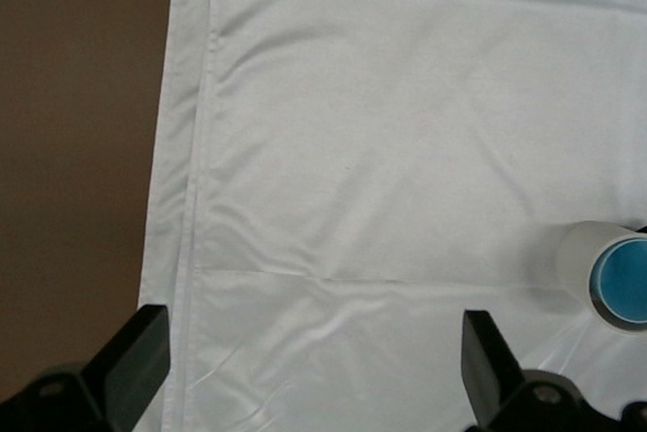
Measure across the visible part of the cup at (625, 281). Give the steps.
True size ≈ 9.4 cm
Endpoints: (625, 229), (626, 331)
Size in the image = √((626 − 625)² + (331 − 229)²) = 102 px
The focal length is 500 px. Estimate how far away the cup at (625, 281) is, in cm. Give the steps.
Distance from the camera = focal length × true size ÷ size in the image = 500 × 9.4 ÷ 102 = 46.1 cm
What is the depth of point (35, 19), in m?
0.552
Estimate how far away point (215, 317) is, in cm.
55.0
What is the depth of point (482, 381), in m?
0.125
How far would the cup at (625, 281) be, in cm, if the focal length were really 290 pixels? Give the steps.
Distance from the camera = focal length × true size ÷ size in the image = 290 × 9.4 ÷ 102 = 26.7 cm
